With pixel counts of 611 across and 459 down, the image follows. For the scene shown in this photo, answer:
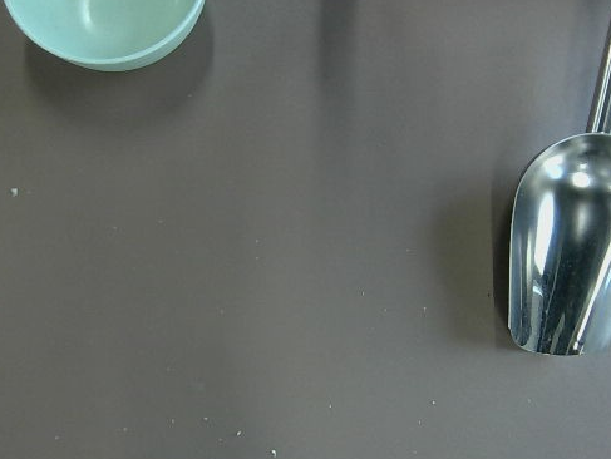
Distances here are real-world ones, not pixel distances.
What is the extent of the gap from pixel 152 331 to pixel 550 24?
36.2 centimetres

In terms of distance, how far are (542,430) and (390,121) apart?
9.40 inches

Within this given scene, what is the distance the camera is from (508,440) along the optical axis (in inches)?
15.56

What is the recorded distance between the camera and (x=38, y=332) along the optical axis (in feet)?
1.289

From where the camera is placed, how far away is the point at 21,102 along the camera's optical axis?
412mm

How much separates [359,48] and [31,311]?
0.298 meters

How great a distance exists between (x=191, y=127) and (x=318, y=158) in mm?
93

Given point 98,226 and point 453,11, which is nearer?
point 98,226

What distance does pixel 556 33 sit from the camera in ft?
1.420

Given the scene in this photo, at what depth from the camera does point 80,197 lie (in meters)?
0.406

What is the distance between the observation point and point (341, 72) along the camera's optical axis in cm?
42.3

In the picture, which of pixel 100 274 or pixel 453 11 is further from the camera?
pixel 453 11

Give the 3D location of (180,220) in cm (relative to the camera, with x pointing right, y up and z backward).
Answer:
(-8.8, 0.7, -40.6)

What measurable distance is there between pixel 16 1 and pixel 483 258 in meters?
0.354

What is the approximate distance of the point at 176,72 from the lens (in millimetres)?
419

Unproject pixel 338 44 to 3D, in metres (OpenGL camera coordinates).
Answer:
(0.023, 0.134, -0.426)

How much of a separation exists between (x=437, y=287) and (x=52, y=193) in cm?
27.9

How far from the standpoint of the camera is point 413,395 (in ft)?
1.301

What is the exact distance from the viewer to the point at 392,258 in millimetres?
408

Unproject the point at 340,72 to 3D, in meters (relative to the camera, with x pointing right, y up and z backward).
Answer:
(0.025, 0.114, -0.423)

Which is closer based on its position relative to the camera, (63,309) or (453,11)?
(63,309)
